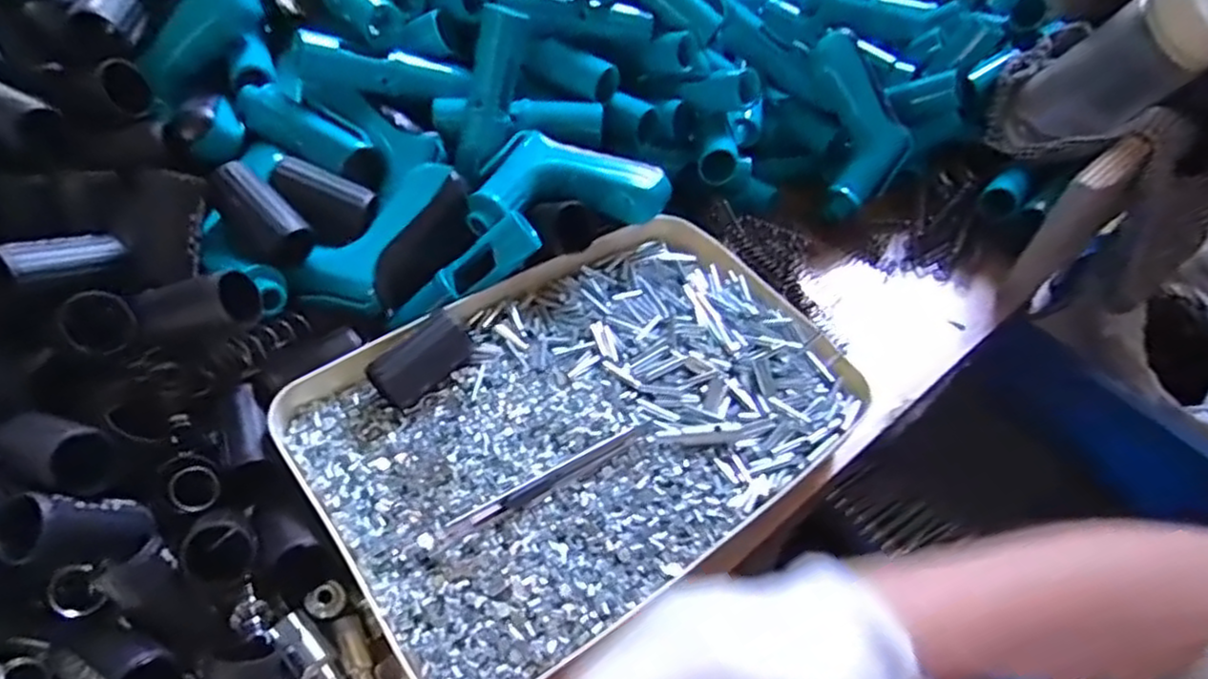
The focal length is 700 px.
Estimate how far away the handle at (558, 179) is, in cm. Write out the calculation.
Edges: (470, 196), (672, 186)
True span ~ 14.0 cm
Apparent span = sqrt((672 - 470)**2 + (196 - 186)**2) = 202 px
Distance = focal length * true span / apparent span = 700 * 14.0 / 202 = 48.5 cm
